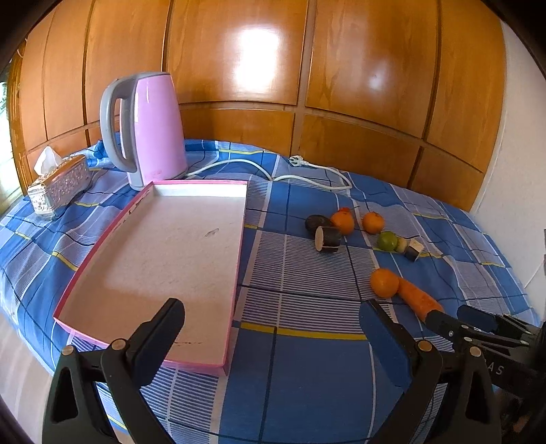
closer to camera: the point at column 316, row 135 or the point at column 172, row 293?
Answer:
the point at column 172, row 293
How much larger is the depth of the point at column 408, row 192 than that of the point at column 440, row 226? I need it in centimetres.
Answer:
approximately 12.5 centimetres
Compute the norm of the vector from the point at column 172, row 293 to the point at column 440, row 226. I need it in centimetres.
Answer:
approximately 55.4 centimetres
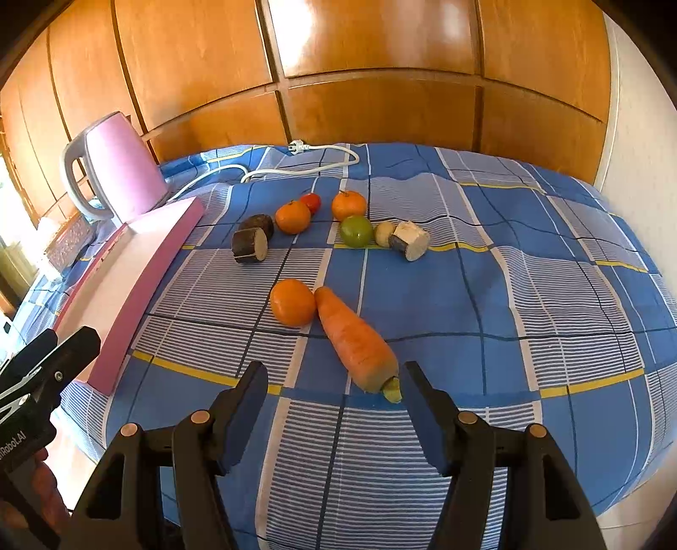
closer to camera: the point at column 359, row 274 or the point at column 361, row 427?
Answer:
the point at column 361, row 427
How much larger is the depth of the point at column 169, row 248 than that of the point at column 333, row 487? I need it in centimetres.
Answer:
approximately 15.1 centimetres
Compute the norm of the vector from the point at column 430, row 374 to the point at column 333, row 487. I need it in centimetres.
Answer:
approximately 9.3 centimetres
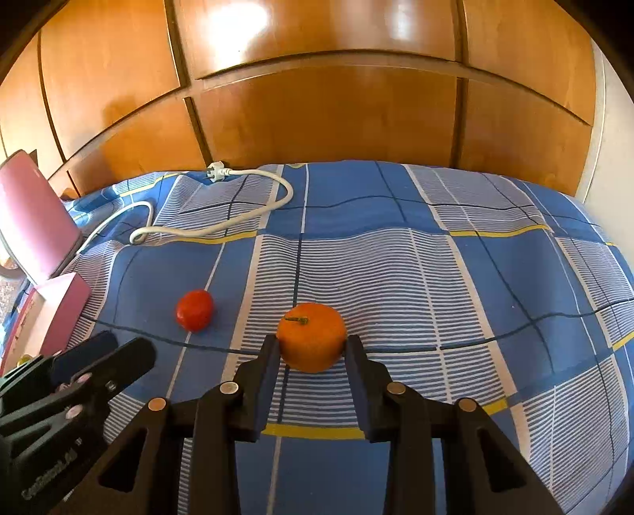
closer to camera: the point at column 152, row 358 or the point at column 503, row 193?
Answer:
the point at column 152, row 358
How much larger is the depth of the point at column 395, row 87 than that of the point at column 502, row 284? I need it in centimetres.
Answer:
approximately 8.7 centimetres
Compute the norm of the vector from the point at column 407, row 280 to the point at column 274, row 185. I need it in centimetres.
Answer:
approximately 19.1 centimetres
